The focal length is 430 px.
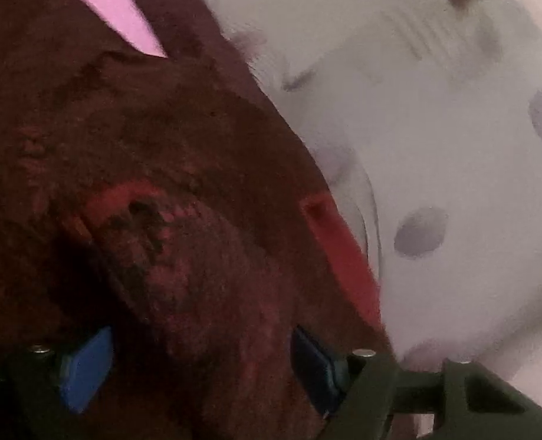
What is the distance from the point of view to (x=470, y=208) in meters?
0.487

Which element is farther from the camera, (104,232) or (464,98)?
(464,98)

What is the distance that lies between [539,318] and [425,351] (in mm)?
149

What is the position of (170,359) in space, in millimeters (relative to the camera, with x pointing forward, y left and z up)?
(155, 37, -52)

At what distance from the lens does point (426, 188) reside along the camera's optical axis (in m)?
0.515

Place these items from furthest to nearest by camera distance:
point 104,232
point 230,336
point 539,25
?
point 539,25 → point 230,336 → point 104,232

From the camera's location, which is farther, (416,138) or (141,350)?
(416,138)

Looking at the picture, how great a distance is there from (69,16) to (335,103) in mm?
384

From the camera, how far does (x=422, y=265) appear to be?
1.685 ft

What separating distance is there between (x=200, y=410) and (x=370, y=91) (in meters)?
0.482

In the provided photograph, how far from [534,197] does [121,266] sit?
0.473 metres

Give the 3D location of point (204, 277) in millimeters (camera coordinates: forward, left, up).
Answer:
(175, 26, -23)

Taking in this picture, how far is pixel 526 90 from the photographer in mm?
451

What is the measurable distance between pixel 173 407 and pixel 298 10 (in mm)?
591

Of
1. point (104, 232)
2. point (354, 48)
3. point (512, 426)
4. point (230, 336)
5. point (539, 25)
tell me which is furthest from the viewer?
point (354, 48)

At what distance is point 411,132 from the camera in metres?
0.524

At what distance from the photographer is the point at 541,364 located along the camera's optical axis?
393 millimetres

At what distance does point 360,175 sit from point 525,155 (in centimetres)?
21.6

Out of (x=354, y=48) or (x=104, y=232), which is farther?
(x=354, y=48)

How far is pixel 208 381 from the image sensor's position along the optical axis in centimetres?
16.3

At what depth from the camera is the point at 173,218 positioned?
0.595ft

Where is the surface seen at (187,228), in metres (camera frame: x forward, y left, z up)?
(0.184, 0.035, -0.003)

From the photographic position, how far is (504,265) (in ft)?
1.513
